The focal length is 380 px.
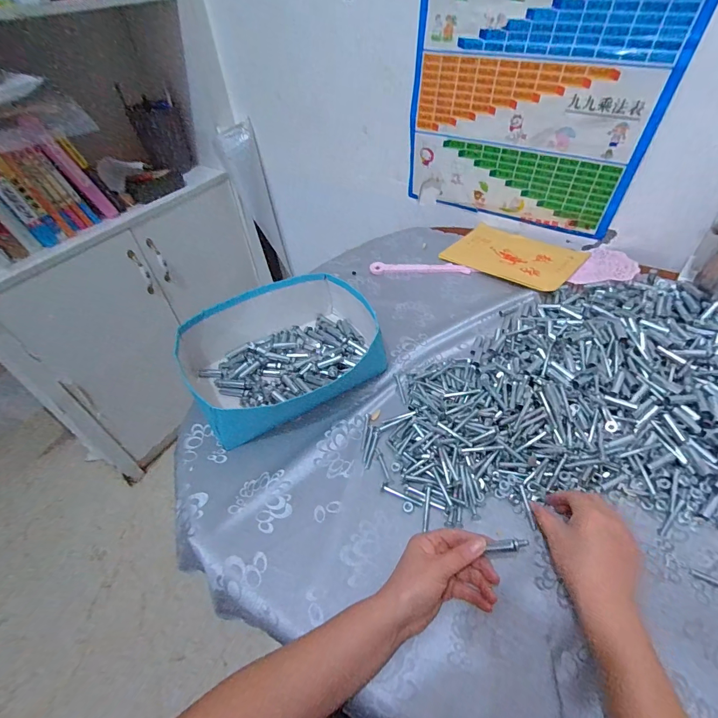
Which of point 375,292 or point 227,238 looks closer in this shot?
point 375,292

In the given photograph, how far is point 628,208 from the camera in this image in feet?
2.54

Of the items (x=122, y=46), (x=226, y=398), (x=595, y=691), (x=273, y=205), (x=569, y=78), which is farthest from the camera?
(x=273, y=205)

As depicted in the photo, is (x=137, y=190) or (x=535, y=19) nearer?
(x=535, y=19)

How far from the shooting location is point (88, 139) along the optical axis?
3.287 ft

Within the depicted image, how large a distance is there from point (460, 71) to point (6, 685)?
1.81 meters

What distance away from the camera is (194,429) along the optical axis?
571mm

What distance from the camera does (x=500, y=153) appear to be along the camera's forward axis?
809 mm

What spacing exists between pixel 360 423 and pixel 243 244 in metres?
1.10

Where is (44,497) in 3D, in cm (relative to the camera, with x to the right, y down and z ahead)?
(-107.0, 47.0, 128.3)

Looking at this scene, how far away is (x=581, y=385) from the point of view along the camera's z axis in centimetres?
53.7

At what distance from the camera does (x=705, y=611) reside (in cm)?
38.3

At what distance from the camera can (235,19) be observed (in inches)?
38.05

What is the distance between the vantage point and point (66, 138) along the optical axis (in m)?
0.94

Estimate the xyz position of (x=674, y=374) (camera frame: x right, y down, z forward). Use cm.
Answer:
(44.7, 2.2, 53.4)

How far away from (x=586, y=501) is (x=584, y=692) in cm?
16.7

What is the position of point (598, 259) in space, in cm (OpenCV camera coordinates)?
(50.3, -21.0, 79.3)

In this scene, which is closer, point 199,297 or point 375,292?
point 375,292

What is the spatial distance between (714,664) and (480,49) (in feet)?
3.13

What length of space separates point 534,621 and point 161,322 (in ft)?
4.38

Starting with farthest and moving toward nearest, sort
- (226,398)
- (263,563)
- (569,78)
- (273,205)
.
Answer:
(273,205) → (569,78) → (226,398) → (263,563)

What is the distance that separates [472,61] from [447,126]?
0.12 meters

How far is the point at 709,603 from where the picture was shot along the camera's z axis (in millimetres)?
387
